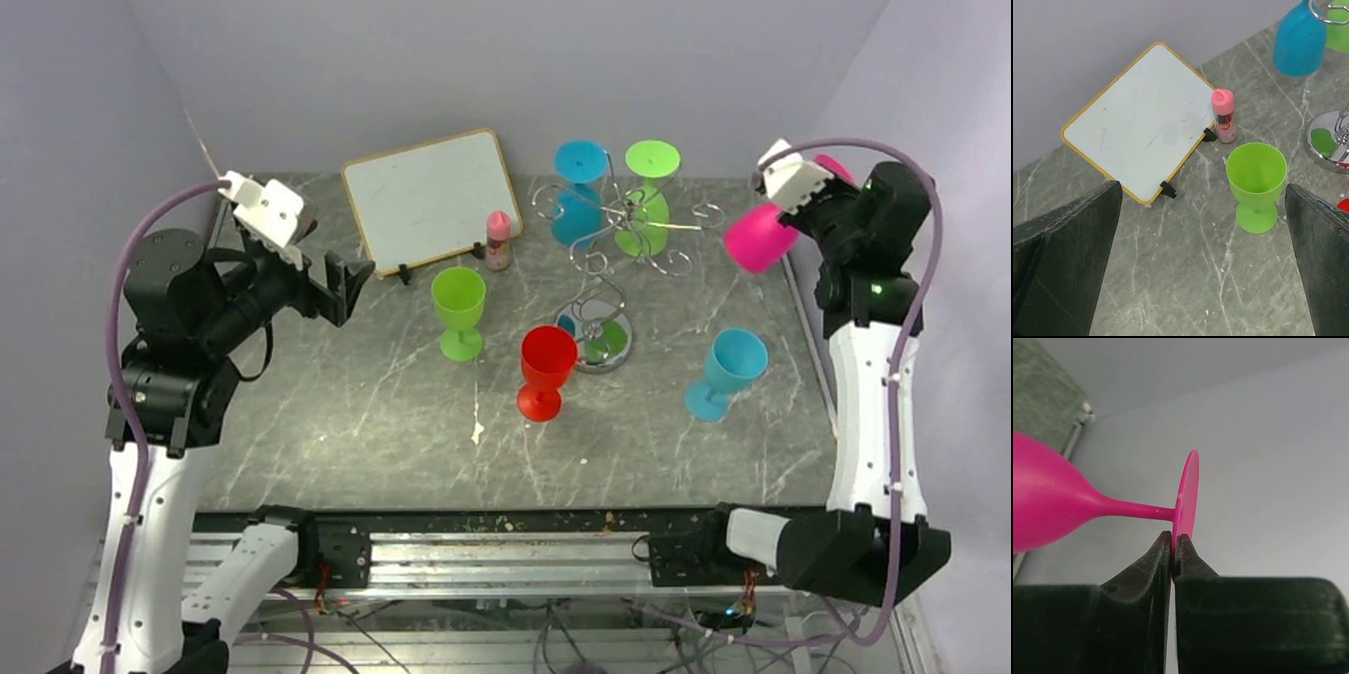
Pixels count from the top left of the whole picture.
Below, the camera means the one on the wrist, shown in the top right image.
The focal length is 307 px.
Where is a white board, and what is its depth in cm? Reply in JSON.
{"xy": [1139, 120], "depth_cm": 60.5}
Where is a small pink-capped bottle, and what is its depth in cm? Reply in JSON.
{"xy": [1224, 115], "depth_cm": 57.8}
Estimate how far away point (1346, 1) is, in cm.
46.1
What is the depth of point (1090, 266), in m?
0.112
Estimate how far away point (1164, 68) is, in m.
0.651
